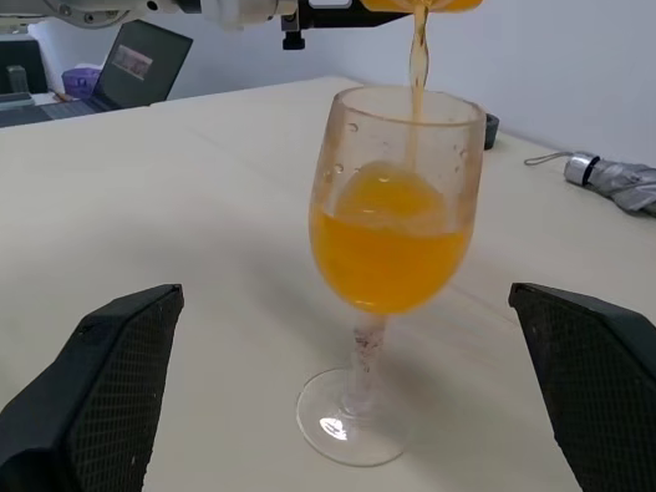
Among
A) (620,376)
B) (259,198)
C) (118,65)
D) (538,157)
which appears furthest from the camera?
(118,65)

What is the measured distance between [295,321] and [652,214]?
418mm

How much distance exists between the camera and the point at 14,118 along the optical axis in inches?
36.73

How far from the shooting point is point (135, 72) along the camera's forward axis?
2.991ft

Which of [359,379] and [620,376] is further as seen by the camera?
[359,379]

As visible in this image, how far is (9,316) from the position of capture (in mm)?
305

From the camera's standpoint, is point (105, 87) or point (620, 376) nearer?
point (620, 376)

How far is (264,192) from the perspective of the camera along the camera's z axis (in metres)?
0.494

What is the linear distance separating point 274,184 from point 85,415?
0.461m

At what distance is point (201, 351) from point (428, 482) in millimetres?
148

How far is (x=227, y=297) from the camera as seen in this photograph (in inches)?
13.57

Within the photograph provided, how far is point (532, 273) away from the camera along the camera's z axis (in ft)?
1.352

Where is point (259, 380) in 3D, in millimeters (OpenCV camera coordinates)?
(-40, 78, 282)

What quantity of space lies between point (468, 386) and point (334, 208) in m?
0.157

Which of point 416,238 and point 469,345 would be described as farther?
point 469,345

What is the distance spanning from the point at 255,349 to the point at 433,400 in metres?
0.110

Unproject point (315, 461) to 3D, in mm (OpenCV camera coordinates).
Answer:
(-6, 106, 239)

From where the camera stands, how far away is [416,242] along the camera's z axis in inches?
7.49

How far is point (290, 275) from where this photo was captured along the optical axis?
0.373m

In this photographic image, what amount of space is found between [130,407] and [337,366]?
9.20 inches

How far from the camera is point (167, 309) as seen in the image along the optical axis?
0.092 metres

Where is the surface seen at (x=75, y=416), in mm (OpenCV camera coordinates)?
(-31, 21, 57)

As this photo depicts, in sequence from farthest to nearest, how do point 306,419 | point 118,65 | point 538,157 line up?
1. point 118,65
2. point 538,157
3. point 306,419
